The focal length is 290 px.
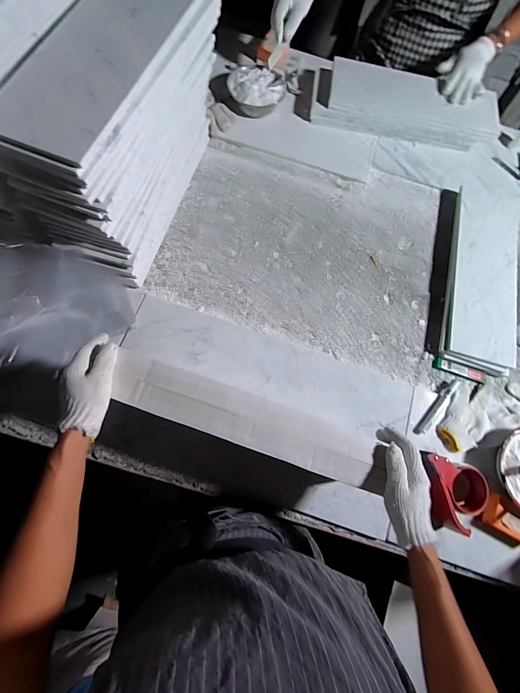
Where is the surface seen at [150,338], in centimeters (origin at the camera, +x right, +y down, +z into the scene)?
(-22.8, -1.7, 61.0)

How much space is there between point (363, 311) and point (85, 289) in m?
0.601

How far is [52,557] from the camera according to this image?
0.320m

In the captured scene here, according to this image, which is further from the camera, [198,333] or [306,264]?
[306,264]

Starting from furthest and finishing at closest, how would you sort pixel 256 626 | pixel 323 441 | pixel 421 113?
pixel 421 113, pixel 323 441, pixel 256 626

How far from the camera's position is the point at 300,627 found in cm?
22.6

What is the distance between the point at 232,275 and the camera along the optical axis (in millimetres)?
677

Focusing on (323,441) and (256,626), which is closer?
(256,626)

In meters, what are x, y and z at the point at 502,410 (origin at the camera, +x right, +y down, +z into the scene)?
(0.513, 0.136, 0.620)

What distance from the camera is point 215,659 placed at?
0.197 metres

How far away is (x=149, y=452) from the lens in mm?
561

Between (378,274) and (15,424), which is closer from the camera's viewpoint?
(15,424)

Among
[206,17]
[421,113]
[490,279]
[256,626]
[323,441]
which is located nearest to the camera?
[256,626]

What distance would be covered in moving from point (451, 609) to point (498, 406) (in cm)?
43.4

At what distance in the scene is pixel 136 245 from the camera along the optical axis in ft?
1.784

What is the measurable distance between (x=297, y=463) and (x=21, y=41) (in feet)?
2.413

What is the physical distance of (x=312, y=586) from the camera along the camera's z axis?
0.952 ft

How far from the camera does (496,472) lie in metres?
0.582

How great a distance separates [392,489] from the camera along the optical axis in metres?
0.393

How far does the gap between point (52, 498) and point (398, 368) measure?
641 mm

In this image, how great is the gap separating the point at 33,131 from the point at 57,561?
532 millimetres

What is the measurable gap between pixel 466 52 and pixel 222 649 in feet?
4.236

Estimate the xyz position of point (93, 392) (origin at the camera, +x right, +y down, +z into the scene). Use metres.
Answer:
(-0.219, 0.061, 0.385)
